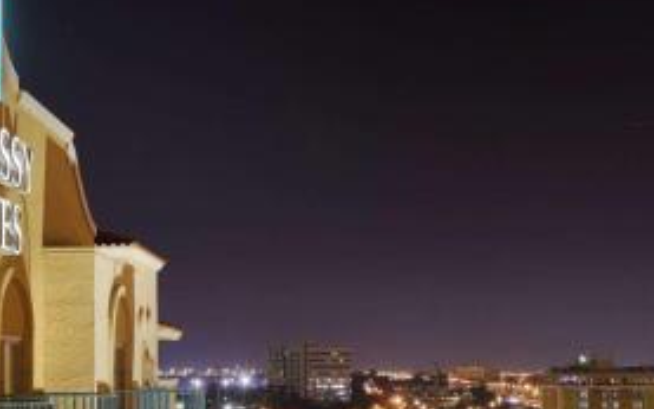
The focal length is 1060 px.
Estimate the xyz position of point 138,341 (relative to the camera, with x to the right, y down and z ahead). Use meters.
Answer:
(-3.68, 2.68, 20.55)

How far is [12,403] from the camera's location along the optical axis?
1090 cm

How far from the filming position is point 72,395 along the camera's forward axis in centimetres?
1530

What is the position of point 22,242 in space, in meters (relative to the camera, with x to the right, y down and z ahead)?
(-4.23, 0.54, 14.81)

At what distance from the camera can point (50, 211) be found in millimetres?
17347

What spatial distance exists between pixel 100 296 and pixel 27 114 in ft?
10.2

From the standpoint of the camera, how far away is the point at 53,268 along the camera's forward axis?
16.4m

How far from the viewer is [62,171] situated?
17672 mm

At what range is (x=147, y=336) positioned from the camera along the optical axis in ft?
71.8

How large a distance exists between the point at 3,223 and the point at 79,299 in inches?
119

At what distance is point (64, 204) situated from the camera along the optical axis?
17.6m

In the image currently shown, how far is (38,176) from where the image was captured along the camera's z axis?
1622 centimetres

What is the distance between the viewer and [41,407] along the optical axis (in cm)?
1056

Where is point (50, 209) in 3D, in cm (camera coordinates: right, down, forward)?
(-448, 10, 1737)
